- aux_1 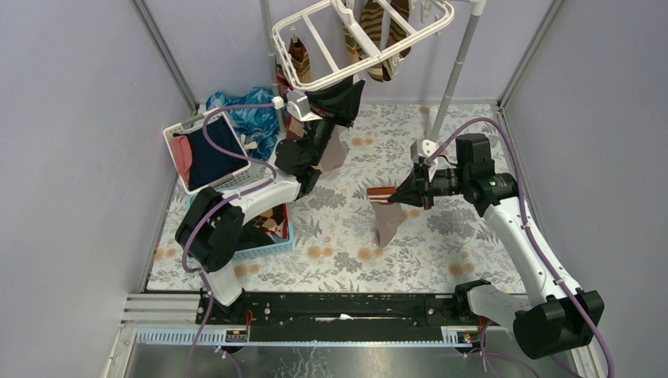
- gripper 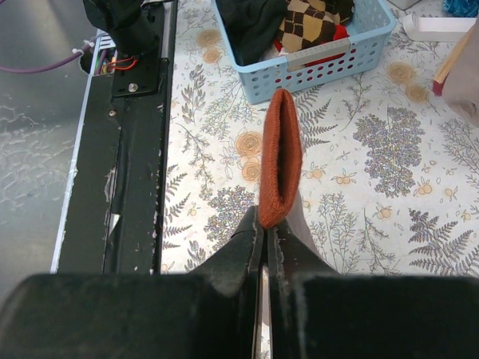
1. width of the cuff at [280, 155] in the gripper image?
around 0.015 meters
